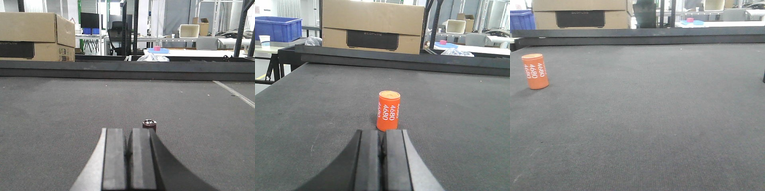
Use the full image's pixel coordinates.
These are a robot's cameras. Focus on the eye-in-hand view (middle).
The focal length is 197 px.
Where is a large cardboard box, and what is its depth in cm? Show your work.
Position in the image: (372, 26)
Edges: (322, 22), (422, 30)
Size in the image = sqrt((422 - 322)**2 + (30 - 22)**2) = 100 px
Actual size ~ 45.6 cm
Distance from the camera = focal length * actual size / size in the image = 197 * 45.6 / 100 = 89.8 cm
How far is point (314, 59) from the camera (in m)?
0.917
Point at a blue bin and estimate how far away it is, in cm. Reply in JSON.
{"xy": [279, 28], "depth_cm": 142.7}
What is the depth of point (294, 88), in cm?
62.2
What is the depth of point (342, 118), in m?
0.461
